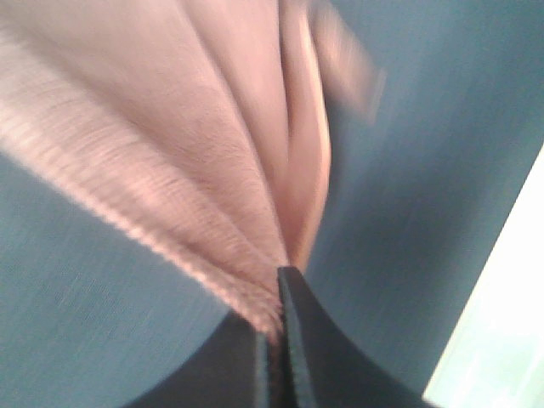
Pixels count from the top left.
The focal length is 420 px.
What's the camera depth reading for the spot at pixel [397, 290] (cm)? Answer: 24.4
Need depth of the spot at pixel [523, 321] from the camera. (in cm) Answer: 25.3
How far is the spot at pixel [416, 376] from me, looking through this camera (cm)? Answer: 24.4
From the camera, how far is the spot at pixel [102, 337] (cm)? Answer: 23.5
